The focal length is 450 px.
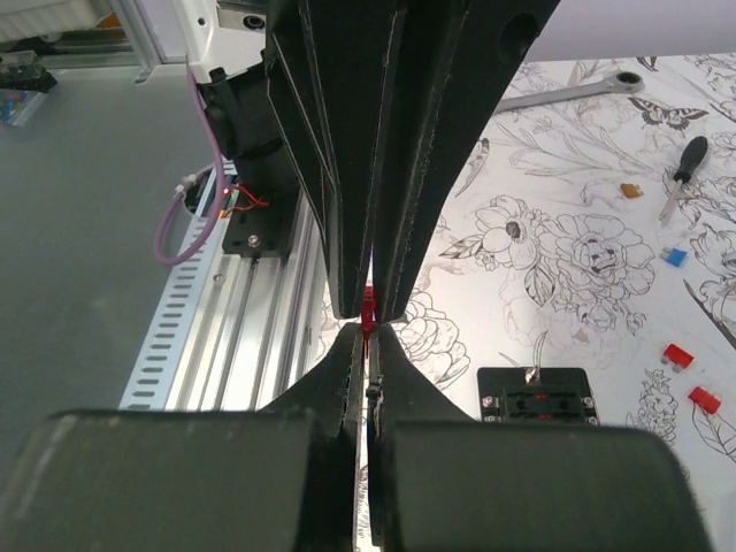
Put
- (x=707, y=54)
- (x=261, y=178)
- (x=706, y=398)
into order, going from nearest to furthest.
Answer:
(x=706, y=398), (x=261, y=178), (x=707, y=54)

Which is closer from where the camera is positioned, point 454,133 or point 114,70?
point 454,133

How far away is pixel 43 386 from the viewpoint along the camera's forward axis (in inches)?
15.33

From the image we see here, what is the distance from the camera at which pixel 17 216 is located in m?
0.521

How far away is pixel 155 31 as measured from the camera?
2.258 feet

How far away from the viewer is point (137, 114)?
0.632 meters

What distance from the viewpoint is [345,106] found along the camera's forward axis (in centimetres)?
9.5

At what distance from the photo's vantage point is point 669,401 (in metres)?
0.343

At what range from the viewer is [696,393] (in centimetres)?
34.2

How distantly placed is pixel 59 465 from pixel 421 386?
68mm

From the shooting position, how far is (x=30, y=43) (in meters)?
0.755

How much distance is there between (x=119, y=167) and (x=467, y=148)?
57.9 centimetres

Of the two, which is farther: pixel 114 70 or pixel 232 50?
pixel 114 70

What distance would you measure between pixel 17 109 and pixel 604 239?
0.794 meters

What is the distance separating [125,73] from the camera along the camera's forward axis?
0.708 m

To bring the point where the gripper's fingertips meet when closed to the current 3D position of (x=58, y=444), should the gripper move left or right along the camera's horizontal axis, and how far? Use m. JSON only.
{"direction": "left", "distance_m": 0.017}

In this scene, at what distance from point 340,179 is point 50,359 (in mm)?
425

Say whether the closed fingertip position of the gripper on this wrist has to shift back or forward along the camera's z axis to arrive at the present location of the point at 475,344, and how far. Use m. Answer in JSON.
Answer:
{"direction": "forward", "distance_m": 0.236}

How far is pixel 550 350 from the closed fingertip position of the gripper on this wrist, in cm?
27.9

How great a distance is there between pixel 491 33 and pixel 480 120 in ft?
0.059

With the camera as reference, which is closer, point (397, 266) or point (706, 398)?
point (397, 266)

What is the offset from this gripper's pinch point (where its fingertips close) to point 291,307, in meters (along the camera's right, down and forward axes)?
(-0.069, 0.009, 0.274)

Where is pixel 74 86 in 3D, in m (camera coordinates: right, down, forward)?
(-0.461, -0.297, 0.692)

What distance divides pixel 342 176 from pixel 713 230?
0.480m

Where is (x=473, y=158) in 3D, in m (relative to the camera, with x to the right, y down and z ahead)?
(0.119, -0.142, 0.530)

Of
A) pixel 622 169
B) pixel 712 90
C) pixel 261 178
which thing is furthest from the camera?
pixel 712 90

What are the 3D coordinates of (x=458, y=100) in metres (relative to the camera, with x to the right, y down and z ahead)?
(0.019, -0.039, 0.099)
